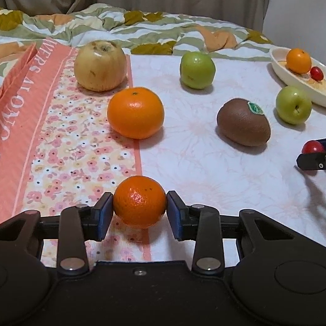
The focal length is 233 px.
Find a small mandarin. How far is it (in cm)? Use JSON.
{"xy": [140, 202], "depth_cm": 13.7}
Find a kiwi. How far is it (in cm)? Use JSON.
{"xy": [244, 122], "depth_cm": 22.2}
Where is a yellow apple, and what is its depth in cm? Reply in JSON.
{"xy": [100, 70], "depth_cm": 27.1}
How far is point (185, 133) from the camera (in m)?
0.25
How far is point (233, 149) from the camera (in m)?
0.24
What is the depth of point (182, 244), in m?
0.17
